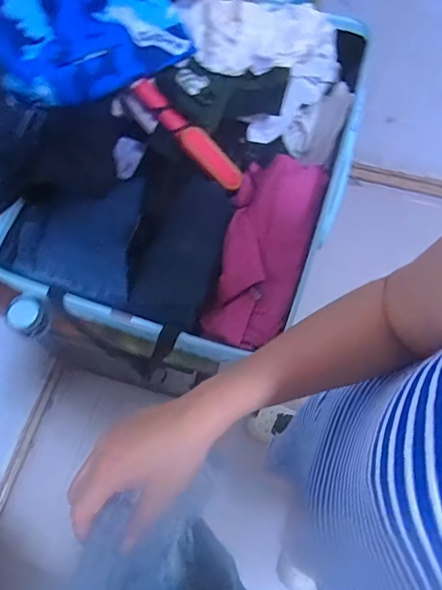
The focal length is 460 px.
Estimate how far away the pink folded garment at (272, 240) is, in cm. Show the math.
Edge pixels: (291, 157), (236, 347)
Actual size ≈ 29.0 cm
Apparent size = √((291 - 236)² + (347 - 157)²) = 198 px
Distance from the camera = focal length × actual size / apparent size = 460 × 29.0 / 198 = 67.4 cm
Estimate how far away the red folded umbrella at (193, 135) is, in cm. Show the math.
Edge pixels: (134, 82), (239, 187)
Actual size ≈ 24.5 cm
Apparent size = √((239 - 134)² + (187 - 82)²) = 148 px
Distance from the camera = focal length × actual size / apparent size = 460 × 24.5 / 148 = 76.1 cm
